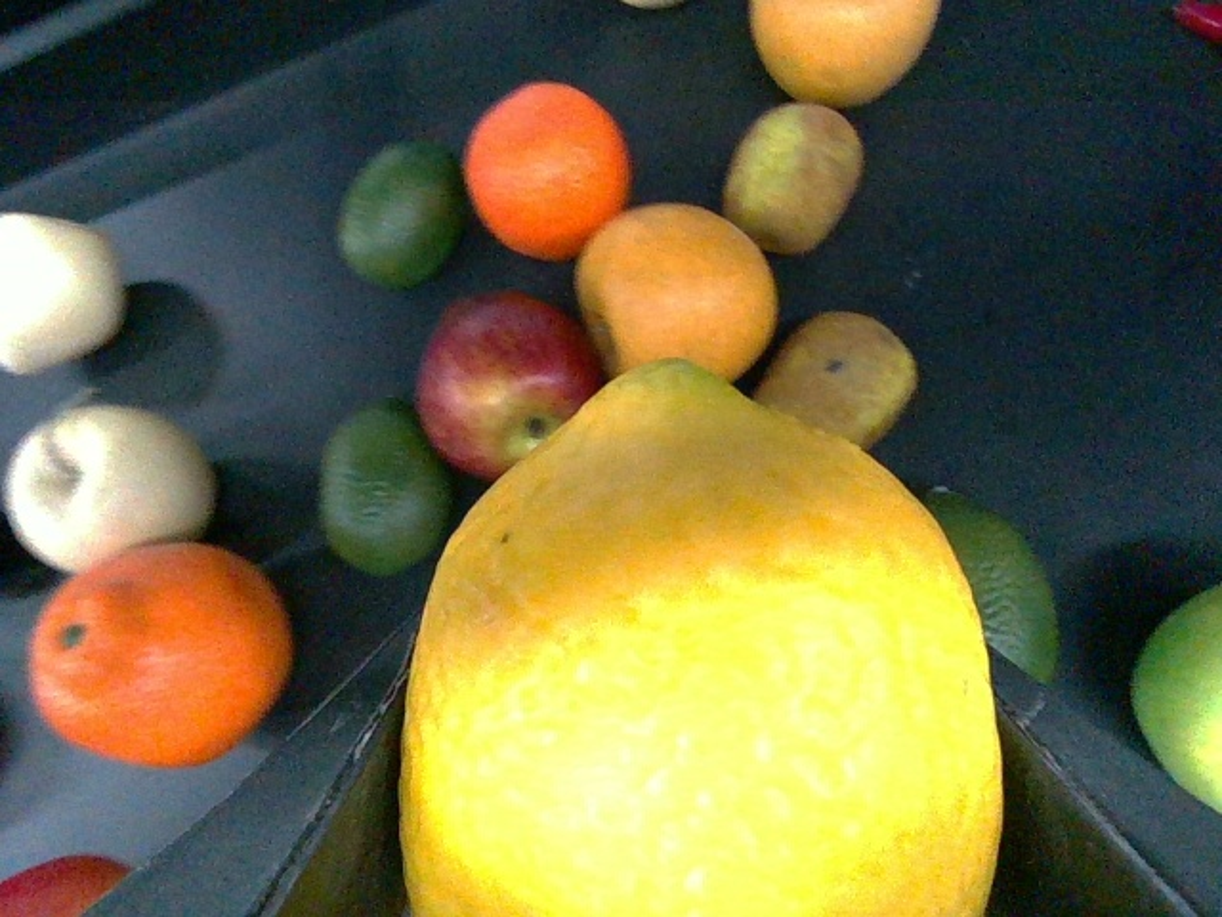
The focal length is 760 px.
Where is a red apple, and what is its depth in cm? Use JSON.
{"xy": [510, 367], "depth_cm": 31.7}
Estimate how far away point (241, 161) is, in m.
0.489
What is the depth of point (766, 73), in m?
0.403
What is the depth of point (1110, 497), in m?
0.304
